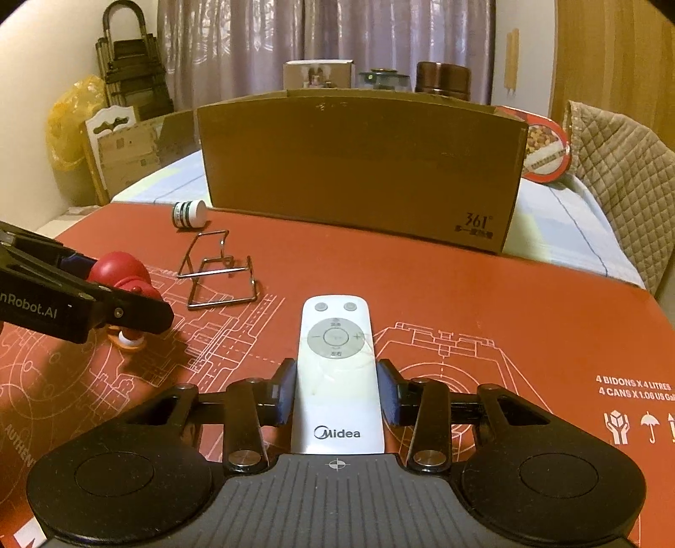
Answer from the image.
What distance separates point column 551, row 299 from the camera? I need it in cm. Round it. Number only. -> 22
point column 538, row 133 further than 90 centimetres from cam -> No.
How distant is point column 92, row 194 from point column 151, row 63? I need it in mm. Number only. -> 950
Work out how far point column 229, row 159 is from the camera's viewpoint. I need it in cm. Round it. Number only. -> 31
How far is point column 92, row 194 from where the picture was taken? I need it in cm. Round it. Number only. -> 114
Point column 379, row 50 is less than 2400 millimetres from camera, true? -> Yes.
